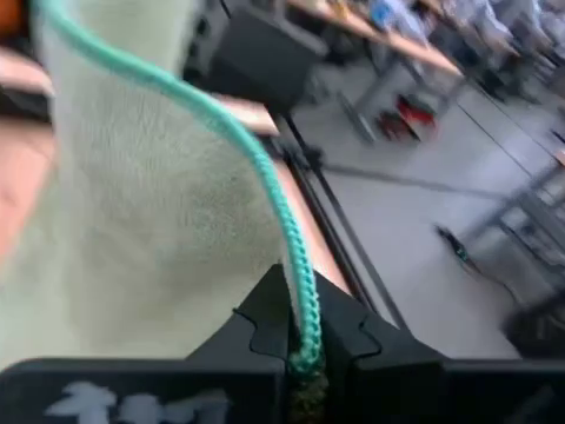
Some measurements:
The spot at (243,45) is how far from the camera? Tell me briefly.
Close to 2.03 meters.
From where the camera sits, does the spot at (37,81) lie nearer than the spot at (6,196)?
no
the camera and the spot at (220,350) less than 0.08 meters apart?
yes
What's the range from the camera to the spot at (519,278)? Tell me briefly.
Depth: 2.73 meters.
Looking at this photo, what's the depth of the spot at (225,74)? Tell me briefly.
That's 2.08 meters.
